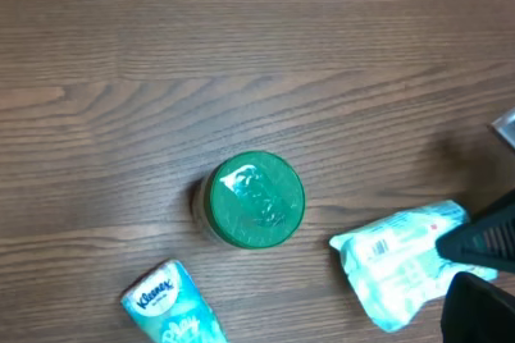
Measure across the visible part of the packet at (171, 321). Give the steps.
Physical span: about 4.6 cm
Endpoints: (150, 336), (204, 299)
Span in the image = sqrt((204 - 150)^2 + (336 - 299)^2) = 65 px
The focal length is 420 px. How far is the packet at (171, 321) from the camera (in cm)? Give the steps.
Depth = focal length * physical span / span in the image = 420 * 4.6 / 65 = 29.7 cm
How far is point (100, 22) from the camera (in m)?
0.37
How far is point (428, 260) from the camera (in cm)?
33.6
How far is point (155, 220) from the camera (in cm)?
34.5
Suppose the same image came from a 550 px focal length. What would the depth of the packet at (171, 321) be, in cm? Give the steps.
Depth = focal length * physical span / span in the image = 550 * 4.6 / 65 = 38.9 cm
